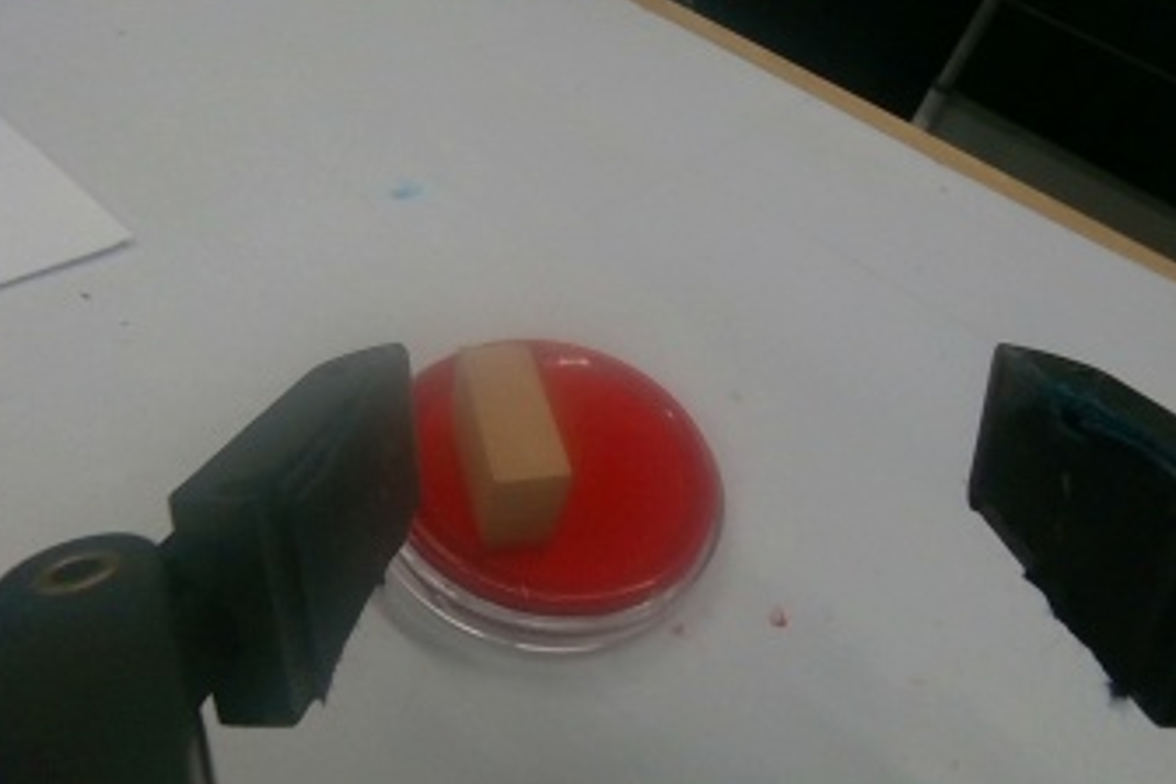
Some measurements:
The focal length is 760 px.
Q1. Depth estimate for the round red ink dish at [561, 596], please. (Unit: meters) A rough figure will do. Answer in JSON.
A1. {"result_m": 0.15}

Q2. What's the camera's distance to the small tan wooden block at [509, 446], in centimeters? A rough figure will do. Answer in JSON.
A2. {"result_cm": 14}

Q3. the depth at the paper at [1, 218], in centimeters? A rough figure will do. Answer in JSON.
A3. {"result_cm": 20}

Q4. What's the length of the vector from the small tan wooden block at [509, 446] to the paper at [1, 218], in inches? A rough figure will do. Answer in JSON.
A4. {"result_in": 6}

